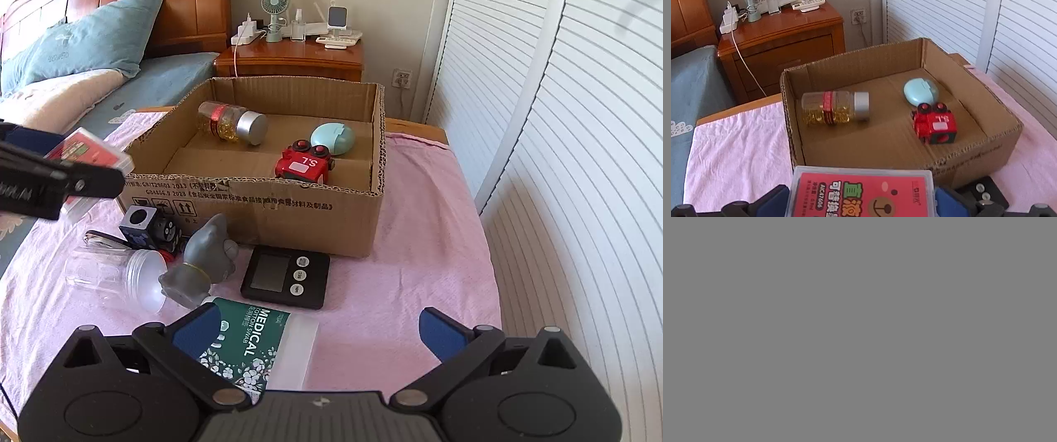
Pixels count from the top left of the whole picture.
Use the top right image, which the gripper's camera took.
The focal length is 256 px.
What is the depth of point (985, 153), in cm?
24.5
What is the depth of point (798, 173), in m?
0.147
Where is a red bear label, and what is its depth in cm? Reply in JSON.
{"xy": [862, 209], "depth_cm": 13.3}
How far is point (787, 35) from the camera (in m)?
0.826
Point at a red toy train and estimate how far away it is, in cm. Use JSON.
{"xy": [934, 128], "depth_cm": 30.1}
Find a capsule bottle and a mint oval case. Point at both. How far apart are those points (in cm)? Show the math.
Capsule bottle: pixel (835, 110), depth ≈ 33.2 cm
Mint oval case: pixel (920, 92), depth ≈ 36.3 cm
Gap in the image plane ≈ 12.3 cm
Depth gap = 36.3 - 33.2 = 3.1 cm
Distance = √(gap in the image plane² + depth gap²) = √(12.3² + 3.1²) = 12.7 cm
